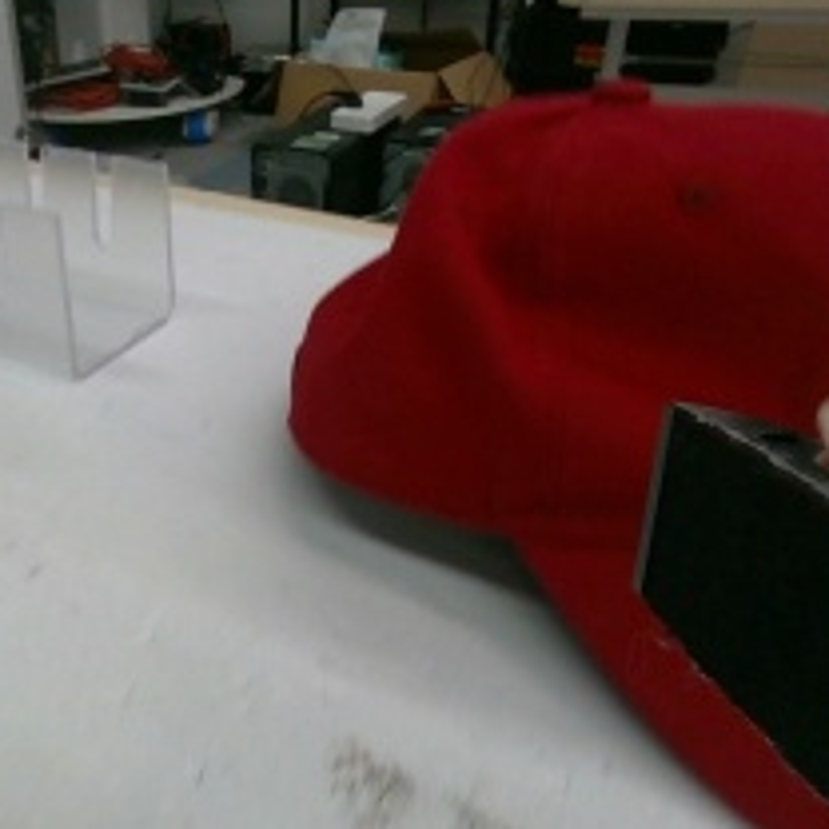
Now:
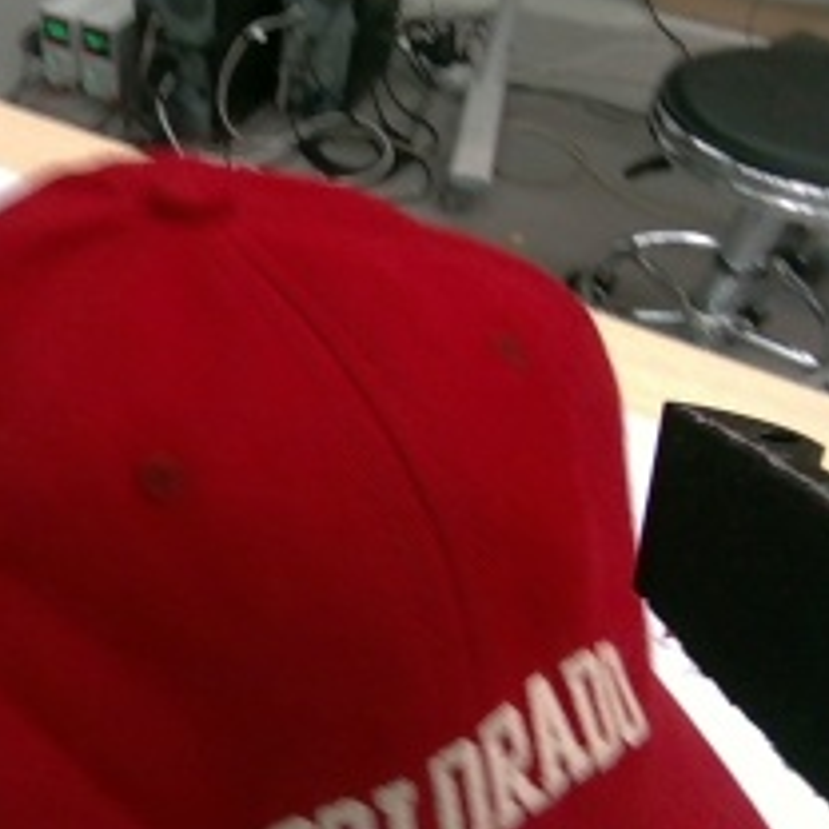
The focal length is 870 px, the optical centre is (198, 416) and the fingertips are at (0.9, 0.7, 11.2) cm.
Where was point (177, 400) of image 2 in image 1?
[688, 161]
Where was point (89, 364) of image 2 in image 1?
[612, 157]
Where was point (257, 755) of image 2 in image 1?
[797, 360]
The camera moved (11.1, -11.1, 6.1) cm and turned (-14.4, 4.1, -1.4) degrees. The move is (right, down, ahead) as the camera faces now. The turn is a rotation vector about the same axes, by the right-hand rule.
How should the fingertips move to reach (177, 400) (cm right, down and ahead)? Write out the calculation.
Match in image 1: (688, 161)
Lens distortion: small
With the camera's turn undone = (688, 161) rotated by (14.4, -4.1, 1.4) degrees = (667, -72)
Parallax in x = 667 - 177 = 490 px
Pixels from centre = 667 - 198 = 469 px
Depth = (focal length * move right - pixels from centre * move ahead) / parallax = (870 * 11.1 - 469 * 6.1) / 490 = (9657 - 2860.9) / 490 = 6796.1 / 490 = 13.9 cm
Right of the camera = (x - centre x) * depth / focal length = (177 - 198) * 13.9 / 870 = -0.3 cm
Down from the camera = (y - centre y) * depth / focal length = (400 - 416) * 13.9 / 870 = -0.3 cm
Offset = (right, down, depth) - fingertips = (-0.3, -0.3, 13.9) - (0.9, 0.7, 11.2) = (-1.2, -1.0, 2.7) cm
Would the fingertips close on that exact spot? no
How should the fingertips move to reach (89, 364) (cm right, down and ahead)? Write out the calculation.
Match in image 1: (612, 157)
Lens distortion: small
With the camera's turn undone = (612, 157) rotated by (14.4, -4.1, 1.4) degrees = (589, -81)
Parallax in x = 589 - 89 = 500 px
Pixels from centre = 589 - 198 = 391 px
Depth = (focal length * move right - pixels from centre * move ahead) / parallax = (870 * 11.1 - 391 * 6.1) / 500 = (9657 - 2385.1) / 500 = 7271.9 / 500 = 14.5 cm
Right of the camera = (x - centre x) * depth / focal length = (89 - 198) * 14.5 / 870 = -1.8 cm
Down from the camera = (y - centre y) * depth / focal length = (364 - 416) * 14.5 / 870 = -0.9 cm
Offset = (right, down, depth) - fingertips = (-1.8, -0.9, 14.5) - (0.9, 0.7, 11.2) = (-2.7, -1.6, 3.3) cm
Would the fingertips close on that exact spot? no
